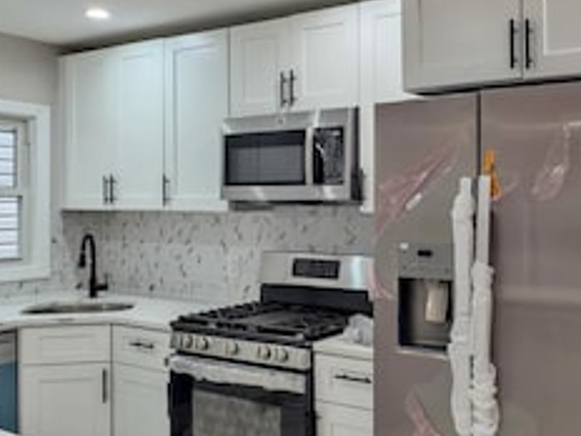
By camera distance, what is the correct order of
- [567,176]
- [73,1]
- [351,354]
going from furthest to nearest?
[73,1]
[351,354]
[567,176]

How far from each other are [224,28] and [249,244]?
1.09m

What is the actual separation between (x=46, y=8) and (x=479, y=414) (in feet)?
9.08

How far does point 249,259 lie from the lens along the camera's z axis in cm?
401

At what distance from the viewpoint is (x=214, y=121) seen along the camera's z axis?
3.71m

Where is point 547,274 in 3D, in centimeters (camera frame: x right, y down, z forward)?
(80, 18, 222)

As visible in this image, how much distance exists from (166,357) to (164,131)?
3.87 feet

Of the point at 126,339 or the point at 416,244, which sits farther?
the point at 126,339

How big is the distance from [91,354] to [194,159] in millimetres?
1069

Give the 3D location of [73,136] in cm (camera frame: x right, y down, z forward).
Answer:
(-118, -44, 436)

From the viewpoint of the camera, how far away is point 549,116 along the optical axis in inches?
87.8

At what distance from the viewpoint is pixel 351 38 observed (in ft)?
10.4

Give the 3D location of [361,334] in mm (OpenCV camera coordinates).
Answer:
(299, 477, 2976)

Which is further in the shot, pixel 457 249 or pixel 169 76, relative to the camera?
pixel 169 76

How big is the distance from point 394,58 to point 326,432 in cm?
152

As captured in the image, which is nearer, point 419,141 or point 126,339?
point 419,141

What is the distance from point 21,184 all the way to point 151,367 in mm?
1490

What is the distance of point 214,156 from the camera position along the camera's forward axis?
373 cm

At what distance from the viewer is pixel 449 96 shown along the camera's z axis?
2.47 metres

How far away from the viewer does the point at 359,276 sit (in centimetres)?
338

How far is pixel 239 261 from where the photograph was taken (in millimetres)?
4058

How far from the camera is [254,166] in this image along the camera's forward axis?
348cm

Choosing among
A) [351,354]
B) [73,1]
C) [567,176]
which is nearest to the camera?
[567,176]
